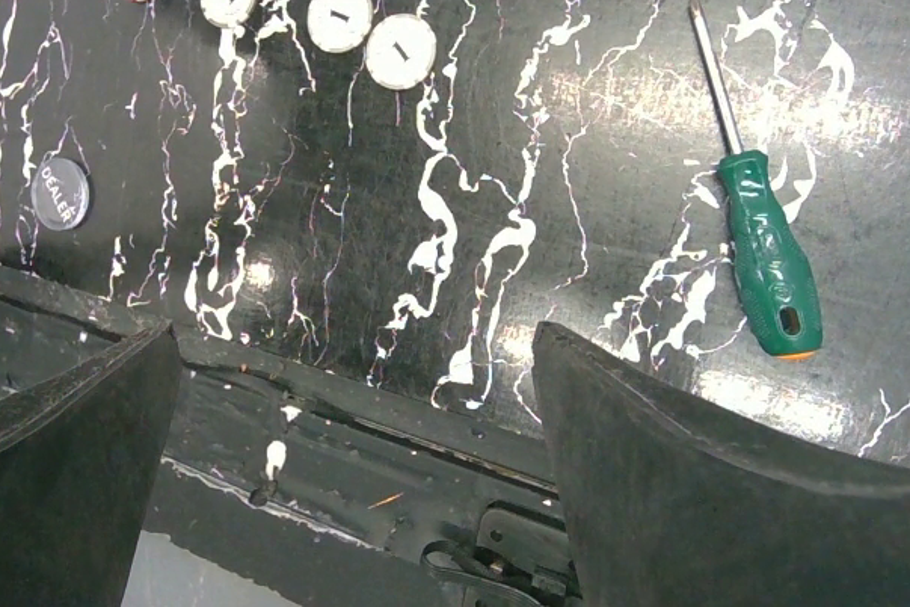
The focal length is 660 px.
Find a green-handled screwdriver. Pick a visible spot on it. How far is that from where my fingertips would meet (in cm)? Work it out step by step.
Where the fingertips would meet: at (353, 335), depth ≈ 14.9 cm
Green-handled screwdriver: at (771, 263), depth ≈ 26.5 cm
Ahead = object depth − fingertip depth = 26.5 − 14.9 = 11.6 cm
Right of the fingertips ≈ 17.0 cm
Down from the fingertips ≈ -1.4 cm
Total distance = √(ahead² + right² + down²) = √(11.6² + 17.0² + (-1.4)²) = 20.6 cm
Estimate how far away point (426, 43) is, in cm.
34.2
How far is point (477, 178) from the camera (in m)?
0.336
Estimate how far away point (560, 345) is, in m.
0.127
